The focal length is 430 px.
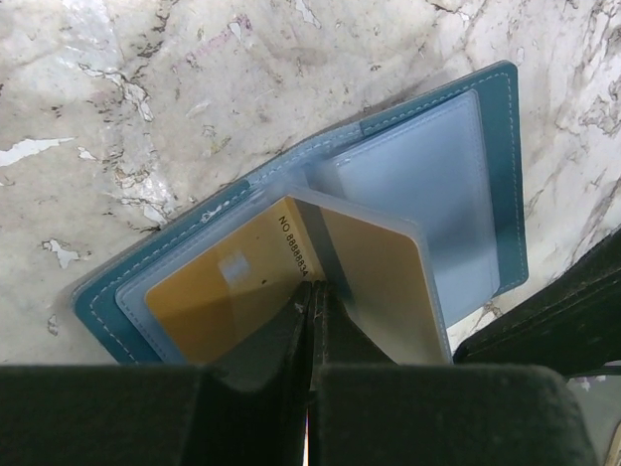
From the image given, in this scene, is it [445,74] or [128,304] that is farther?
[445,74]

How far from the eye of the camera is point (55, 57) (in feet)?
0.322

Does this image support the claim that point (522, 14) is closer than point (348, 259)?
No

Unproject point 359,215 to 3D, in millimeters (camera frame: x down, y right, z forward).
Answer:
(-5, 13, 114)

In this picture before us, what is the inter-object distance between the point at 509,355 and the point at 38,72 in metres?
0.133

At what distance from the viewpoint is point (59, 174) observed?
0.105 meters

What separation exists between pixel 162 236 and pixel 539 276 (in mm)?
257

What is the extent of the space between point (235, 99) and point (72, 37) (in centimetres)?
4.2

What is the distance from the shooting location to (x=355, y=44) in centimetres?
14.4

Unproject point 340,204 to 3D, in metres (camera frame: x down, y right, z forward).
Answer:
(-0.008, 0.009, 0.123)

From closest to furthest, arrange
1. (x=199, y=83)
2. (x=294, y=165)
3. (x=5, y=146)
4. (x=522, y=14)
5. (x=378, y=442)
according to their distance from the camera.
(x=378, y=442) < (x=5, y=146) < (x=199, y=83) < (x=294, y=165) < (x=522, y=14)

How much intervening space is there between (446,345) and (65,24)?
0.391 feet

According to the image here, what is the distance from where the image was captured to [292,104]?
137mm

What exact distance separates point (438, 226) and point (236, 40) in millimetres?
92

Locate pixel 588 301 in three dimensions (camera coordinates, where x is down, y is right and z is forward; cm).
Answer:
(1.7, 7.0, 10.3)

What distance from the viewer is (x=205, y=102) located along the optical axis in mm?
120

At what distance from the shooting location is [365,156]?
5.47 inches

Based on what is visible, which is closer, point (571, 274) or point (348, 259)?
point (571, 274)

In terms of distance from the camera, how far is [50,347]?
0.373 ft

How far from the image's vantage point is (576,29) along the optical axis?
0.227 meters

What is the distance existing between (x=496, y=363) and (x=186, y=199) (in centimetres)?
9.9

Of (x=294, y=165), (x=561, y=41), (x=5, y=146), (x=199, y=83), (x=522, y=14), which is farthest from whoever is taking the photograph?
(x=561, y=41)

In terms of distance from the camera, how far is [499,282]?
183 mm
